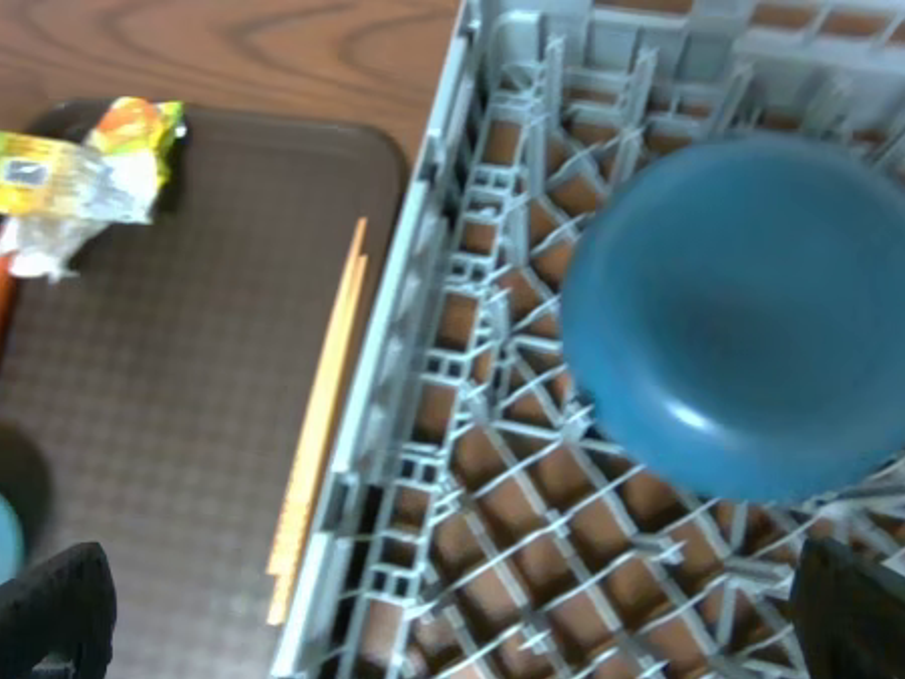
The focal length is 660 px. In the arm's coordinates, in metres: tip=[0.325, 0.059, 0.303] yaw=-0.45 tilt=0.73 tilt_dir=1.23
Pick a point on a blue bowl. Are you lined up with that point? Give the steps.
Blue bowl: pixel (763, 304)
Going straight down, the gripper lands at: (508, 569)
Offset right in the image ≈ 0.123 m
Offset up in the image ≈ 0.120 m
Image right, in the arm's axes = (cos(yaw), sin(yaw)) = (cos(-0.45), sin(-0.45)) = (0.900, -0.435)
Image up, in the arm's axes = (-sin(yaw), cos(yaw)) = (0.435, 0.900)
Move = offset right × image right + offset up × image up = 0.123 × (0.900, -0.435) + 0.120 × (0.435, 0.900) = (0.163, 0.054) m
Goal = tip + move = (0.325, 0.059) + (0.163, 0.054) = (0.488, 0.113) m
Length of the move = √(0.163² + 0.054²) = 0.172 m
Lined up (within 0.02 m)? 0.172 ≥ 0.02, so no
